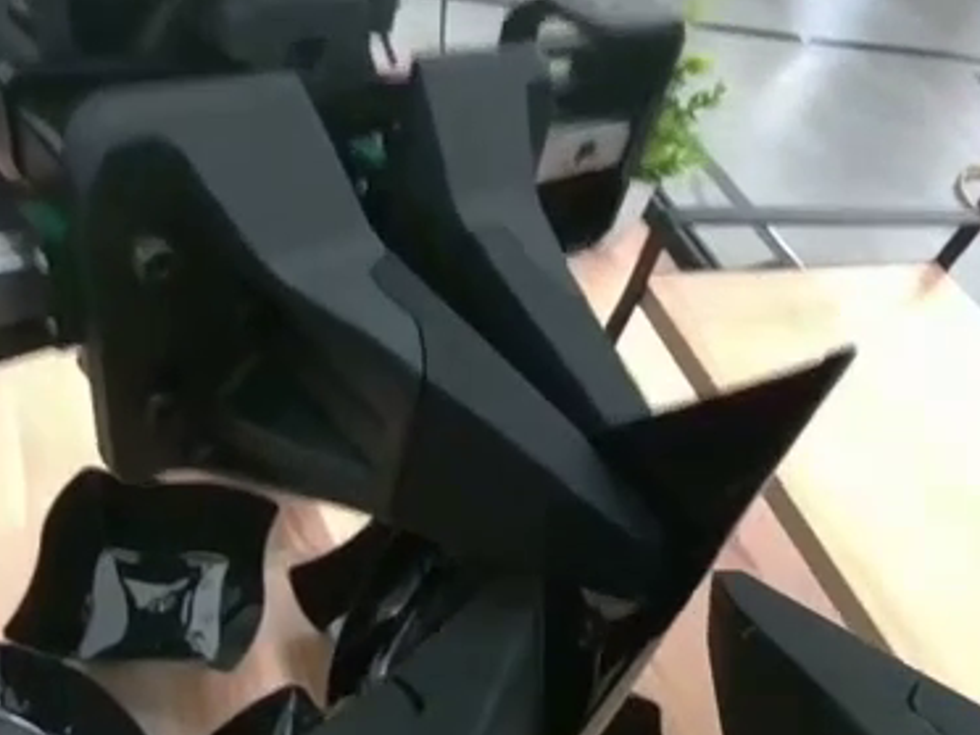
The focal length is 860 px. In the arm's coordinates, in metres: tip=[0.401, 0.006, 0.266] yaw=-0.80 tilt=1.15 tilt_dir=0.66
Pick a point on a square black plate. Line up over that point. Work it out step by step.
Square black plate: pixel (741, 454)
Spot straight below the gripper: (629, 598)
Offset right in the image ~ 0.004 m
Offset up in the image ~ 0.003 m
Image right, in the arm's axes = (cos(yaw), sin(yaw)) = (cos(-0.80), sin(-0.80)) = (0.697, -0.717)
Image up, in the arm's axes = (-sin(yaw), cos(yaw)) = (0.717, 0.697)
Move = offset right * image right + offset up * image up = 0.004 * (0.697, -0.717) + 0.003 * (0.717, 0.697) = (0.005, -0.001) m
New position = tip + move = (0.401, 0.006) + (0.005, -0.001) = (0.406, 0.005) m
Distance to move = sqrt(0.005**2 + (-0.001)**2) = 0.005 m
Lined up before the move (within 0.02 m)? 0.005 < 0.02, so yes
